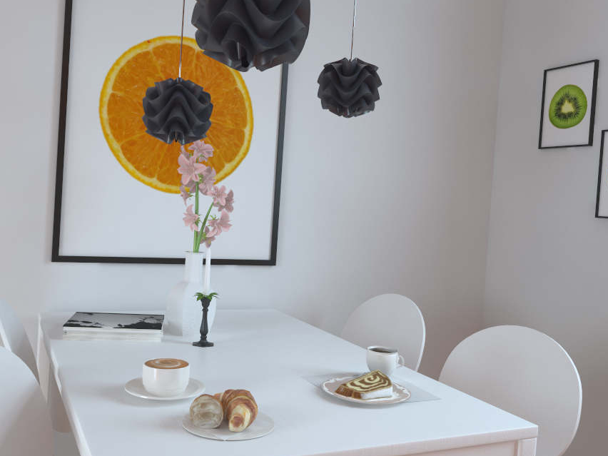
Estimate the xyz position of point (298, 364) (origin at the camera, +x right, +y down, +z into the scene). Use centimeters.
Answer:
(-1, 34, 159)

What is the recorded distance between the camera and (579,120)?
2451mm

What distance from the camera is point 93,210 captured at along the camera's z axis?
6.84 ft

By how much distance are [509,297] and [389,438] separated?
178 centimetres

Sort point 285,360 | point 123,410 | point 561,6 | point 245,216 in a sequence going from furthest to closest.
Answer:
point 561,6, point 245,216, point 285,360, point 123,410

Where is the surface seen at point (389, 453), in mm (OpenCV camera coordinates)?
(148, 388, 1099)

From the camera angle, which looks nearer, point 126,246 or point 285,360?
point 285,360

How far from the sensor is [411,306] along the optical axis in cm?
220

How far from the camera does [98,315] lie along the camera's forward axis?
1.82m

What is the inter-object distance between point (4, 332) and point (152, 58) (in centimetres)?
106

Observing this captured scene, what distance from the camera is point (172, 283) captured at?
2.23 meters

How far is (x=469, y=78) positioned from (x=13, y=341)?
2084mm

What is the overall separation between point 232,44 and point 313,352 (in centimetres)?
84

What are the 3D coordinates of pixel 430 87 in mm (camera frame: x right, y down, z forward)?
(534, -594, 2681)

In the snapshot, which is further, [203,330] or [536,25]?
[536,25]

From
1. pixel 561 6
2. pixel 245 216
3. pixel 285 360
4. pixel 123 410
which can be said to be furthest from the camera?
pixel 561 6

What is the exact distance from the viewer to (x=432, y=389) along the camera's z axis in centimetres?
145

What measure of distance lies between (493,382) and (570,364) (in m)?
0.23

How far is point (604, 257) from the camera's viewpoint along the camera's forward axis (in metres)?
2.34

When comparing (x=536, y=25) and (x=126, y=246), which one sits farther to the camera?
(x=536, y=25)

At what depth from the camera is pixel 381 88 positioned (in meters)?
2.57

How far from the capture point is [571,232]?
2.47 meters

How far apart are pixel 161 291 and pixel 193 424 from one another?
116 cm
